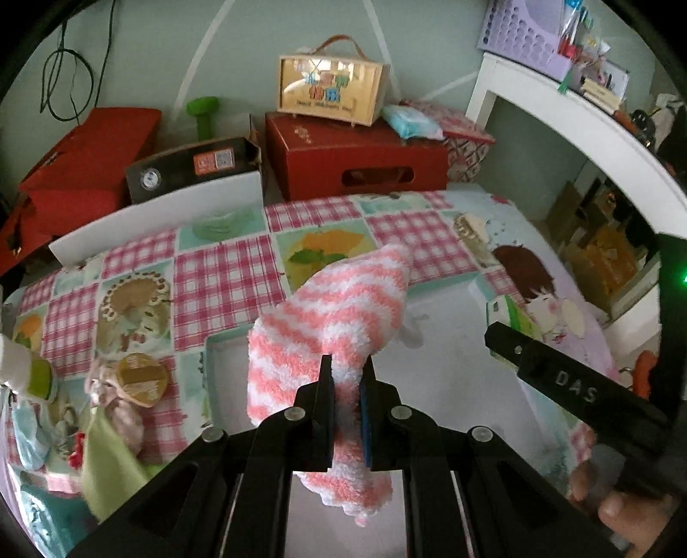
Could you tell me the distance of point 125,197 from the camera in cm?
27.0

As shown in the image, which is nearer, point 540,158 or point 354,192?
point 354,192

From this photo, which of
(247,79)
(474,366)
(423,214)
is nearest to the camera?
(474,366)

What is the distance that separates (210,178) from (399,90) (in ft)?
1.792

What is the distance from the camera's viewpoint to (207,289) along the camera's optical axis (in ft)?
0.834

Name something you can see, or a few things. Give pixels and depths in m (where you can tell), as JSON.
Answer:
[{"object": "wooden case", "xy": [331, 88], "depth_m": 0.381}, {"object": "green cloth", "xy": [112, 464]}, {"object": "pink-checked cartoon tablecloth", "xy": [223, 275], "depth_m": 0.265}, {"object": "small jar", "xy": [142, 378], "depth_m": 0.171}, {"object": "doll", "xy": [116, 399]}, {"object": "white shelf", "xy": [571, 116]}]

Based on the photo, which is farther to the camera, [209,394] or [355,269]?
[209,394]

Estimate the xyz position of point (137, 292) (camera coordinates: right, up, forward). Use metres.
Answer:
(-0.237, 0.003, 0.238)

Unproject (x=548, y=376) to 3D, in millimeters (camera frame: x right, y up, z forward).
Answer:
(90, -35, 85)

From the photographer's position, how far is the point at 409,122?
16.44 inches

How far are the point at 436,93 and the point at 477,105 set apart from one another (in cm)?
11.8

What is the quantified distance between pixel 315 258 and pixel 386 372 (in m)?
0.145

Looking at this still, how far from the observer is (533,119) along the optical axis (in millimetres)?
665

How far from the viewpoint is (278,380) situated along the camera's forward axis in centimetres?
12.9

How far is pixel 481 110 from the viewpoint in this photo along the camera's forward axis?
1.688 ft

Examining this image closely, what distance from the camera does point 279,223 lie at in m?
0.313

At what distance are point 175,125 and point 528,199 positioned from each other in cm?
150.4

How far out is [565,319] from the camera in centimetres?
27.6
